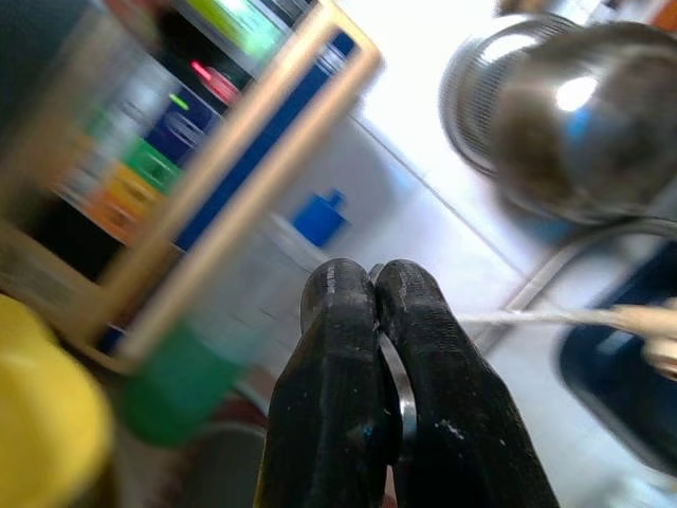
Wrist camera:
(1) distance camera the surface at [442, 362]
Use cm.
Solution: approx. 6.3 cm
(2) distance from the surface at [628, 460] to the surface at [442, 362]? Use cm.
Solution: approx. 66.9 cm
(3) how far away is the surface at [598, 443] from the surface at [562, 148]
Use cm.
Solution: approx. 41.8 cm
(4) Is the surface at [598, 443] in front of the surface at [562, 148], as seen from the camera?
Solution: no
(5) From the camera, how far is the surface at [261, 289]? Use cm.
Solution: approx. 26.6 cm
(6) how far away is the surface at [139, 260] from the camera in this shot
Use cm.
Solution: approx. 26.5 cm
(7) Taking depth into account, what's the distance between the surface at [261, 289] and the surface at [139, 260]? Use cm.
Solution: approx. 7.9 cm
